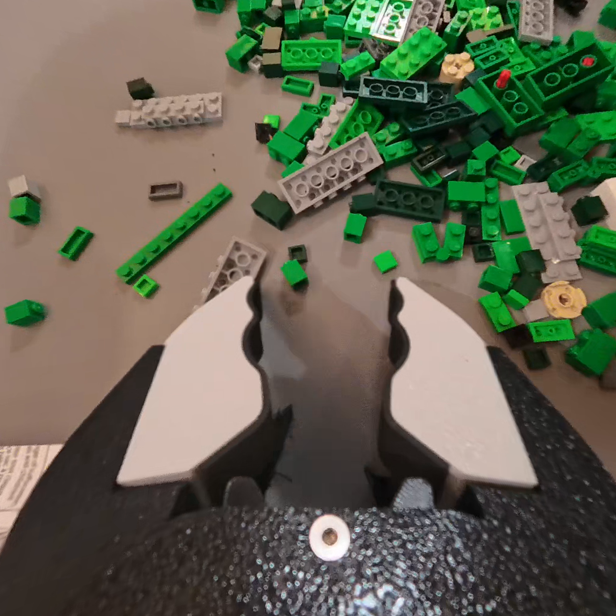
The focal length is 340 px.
Input: Which is nearest the camera out of the worktop at x=56, y=56 and pixel x=26, y=190?
a: pixel x=26, y=190 b: the worktop at x=56, y=56
Output: a
Input: how far away is the small green brick at x=294, y=273 from the worktop at x=56, y=56
a: 201 mm b: 109 mm
Output: a
Input: Range to pixel x=218, y=237?
a: 360 mm b: 107 mm c: 240 mm d: 160 mm
Output: d
Input: How far does the small green brick at x=294, y=273 lie from the point of view of this shot?
a: 143 mm b: 274 mm
Output: a
Input: Is it more than 100 mm from the camera to pixel x=475, y=322?
a: No b: Yes
Output: b
Input: What is the depth value of pixel x=508, y=120?
a: 65 mm b: 148 mm c: 98 mm d: 223 mm
Output: b
